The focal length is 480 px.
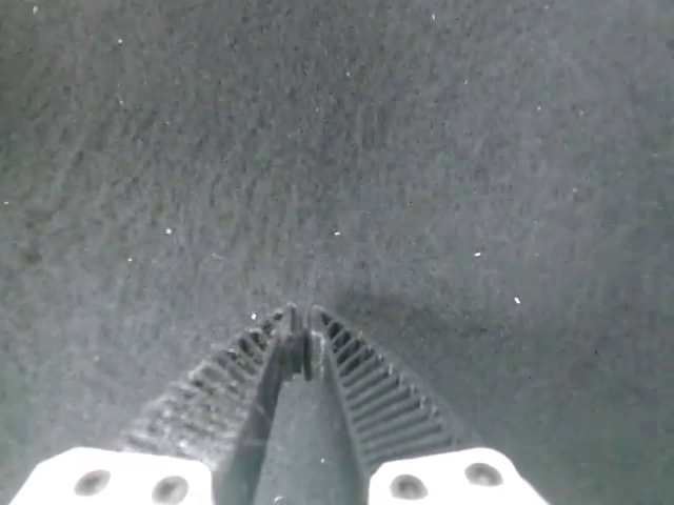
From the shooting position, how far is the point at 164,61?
149 millimetres

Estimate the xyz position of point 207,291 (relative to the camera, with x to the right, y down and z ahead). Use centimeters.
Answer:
(-3.7, 1.4, 14.3)

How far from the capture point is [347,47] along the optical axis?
0.474ft

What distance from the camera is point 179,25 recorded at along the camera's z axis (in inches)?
5.88

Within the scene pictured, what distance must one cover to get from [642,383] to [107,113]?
17.6 centimetres

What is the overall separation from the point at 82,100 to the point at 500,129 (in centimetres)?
12.8

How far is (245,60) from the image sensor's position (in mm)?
147

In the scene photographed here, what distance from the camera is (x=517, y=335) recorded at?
13.6 cm

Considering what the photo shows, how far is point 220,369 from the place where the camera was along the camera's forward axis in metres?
0.102

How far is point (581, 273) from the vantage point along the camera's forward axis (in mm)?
136

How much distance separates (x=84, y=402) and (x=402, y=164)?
118 millimetres

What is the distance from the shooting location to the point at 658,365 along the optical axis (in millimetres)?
133

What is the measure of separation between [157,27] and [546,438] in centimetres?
16.8

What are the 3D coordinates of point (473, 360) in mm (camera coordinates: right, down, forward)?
(40, 32, 135)

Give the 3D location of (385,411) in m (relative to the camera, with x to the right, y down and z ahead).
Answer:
(0.011, 0.032, 0.093)

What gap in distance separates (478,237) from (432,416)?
0.063 meters

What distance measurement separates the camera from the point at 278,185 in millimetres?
143
